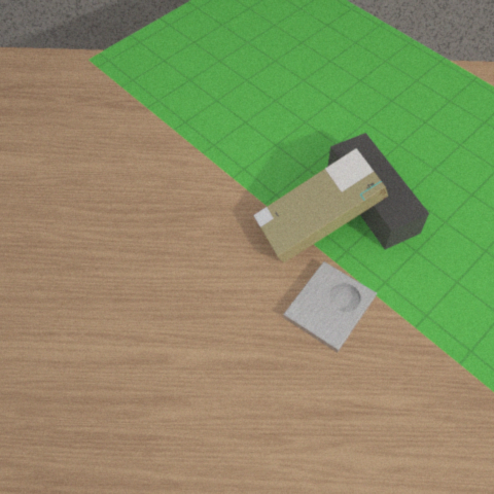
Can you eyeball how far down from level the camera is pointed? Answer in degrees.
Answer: 59°
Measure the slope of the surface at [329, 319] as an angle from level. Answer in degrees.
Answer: 0°
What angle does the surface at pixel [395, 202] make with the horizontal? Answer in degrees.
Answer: 0°
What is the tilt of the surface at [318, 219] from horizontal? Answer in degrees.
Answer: 21°
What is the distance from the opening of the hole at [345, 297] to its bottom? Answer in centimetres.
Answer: 0.6 cm
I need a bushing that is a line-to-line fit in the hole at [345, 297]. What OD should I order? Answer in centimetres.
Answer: 2.6 cm
